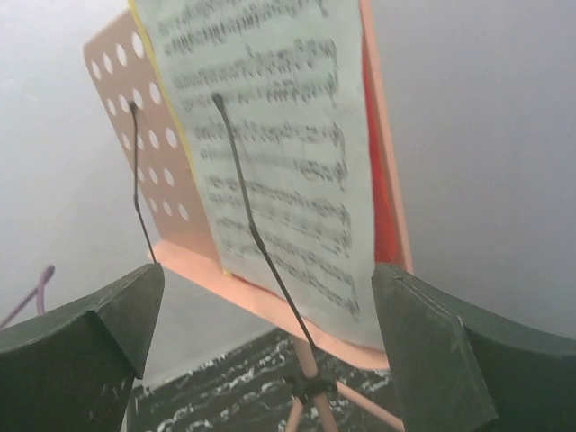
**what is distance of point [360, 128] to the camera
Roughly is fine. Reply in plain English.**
The distance between the lens and point [360, 128] is 0.19 meters.

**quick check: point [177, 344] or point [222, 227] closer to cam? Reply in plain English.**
Between point [177, 344] and point [222, 227], the lens is nearest to point [222, 227].

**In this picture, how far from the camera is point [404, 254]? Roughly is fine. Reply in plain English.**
Point [404, 254] lies at roughly 0.22 meters from the camera.

